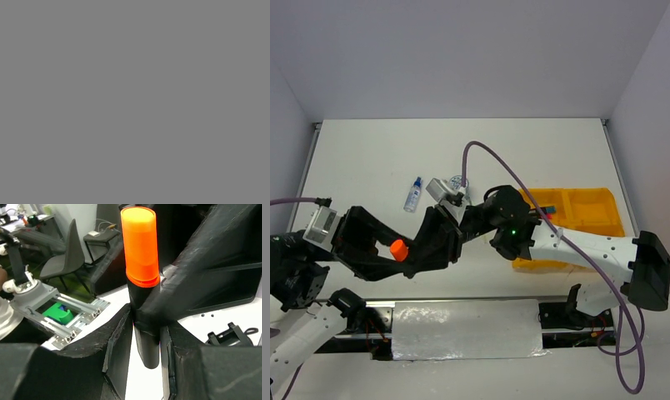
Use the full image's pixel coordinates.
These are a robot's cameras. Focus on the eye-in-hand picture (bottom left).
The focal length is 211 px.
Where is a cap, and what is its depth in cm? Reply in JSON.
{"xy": [139, 253], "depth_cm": 9.4}
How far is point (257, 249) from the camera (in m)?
0.115
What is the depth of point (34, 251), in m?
2.791
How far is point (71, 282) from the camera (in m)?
2.395
